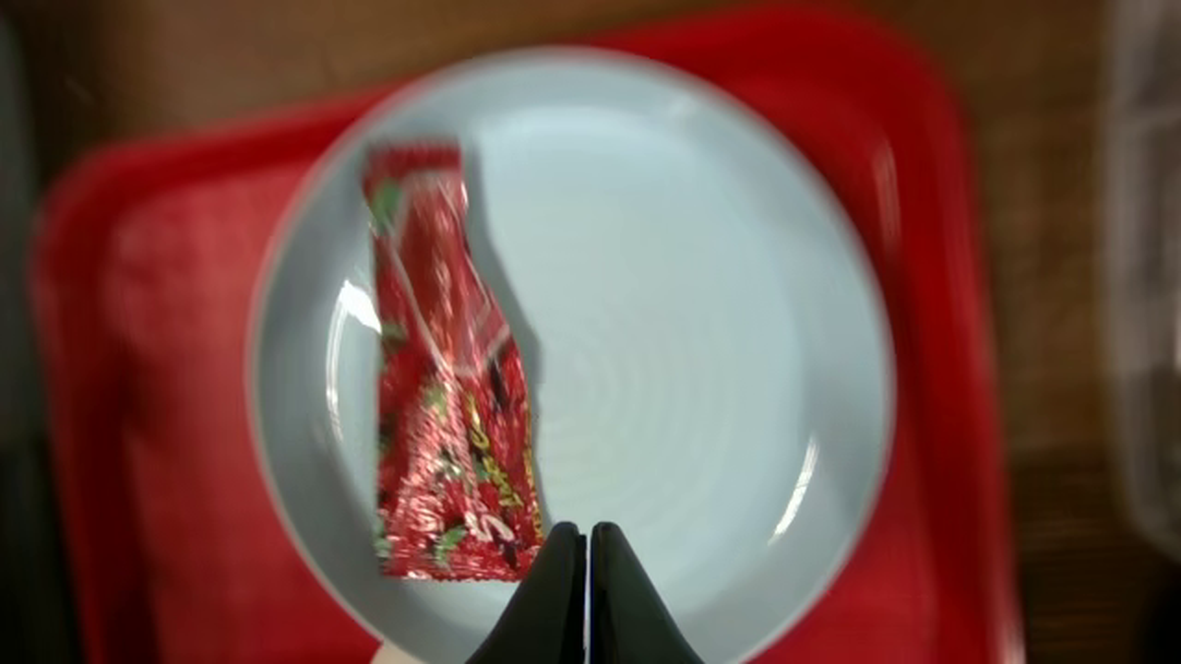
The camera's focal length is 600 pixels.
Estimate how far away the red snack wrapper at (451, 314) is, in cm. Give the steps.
Actual size ≈ 13.5 cm
Opposite edges: (446, 145), (459, 578)
Apparent size = √((459 - 446)² + (578 - 145)²) = 433 px
Distance from the camera = focal length · actual size / apparent size = 600 · 13.5 / 433 = 18.7 cm
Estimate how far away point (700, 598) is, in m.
0.178
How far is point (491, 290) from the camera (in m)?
0.186
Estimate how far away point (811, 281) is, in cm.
15.9
